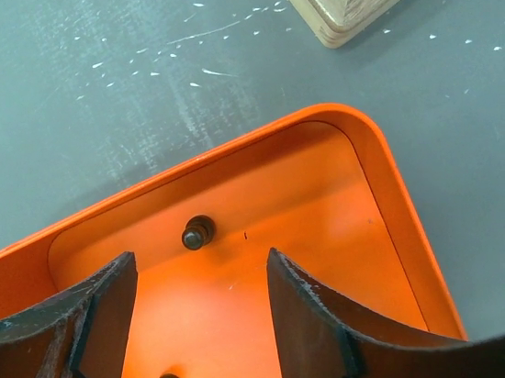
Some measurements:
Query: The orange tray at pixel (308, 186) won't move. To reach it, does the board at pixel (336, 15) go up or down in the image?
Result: down
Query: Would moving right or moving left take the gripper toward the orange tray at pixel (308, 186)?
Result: right
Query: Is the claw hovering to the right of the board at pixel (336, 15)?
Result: no
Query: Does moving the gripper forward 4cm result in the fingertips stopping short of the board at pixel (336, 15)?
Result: yes
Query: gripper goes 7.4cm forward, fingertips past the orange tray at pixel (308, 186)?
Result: yes
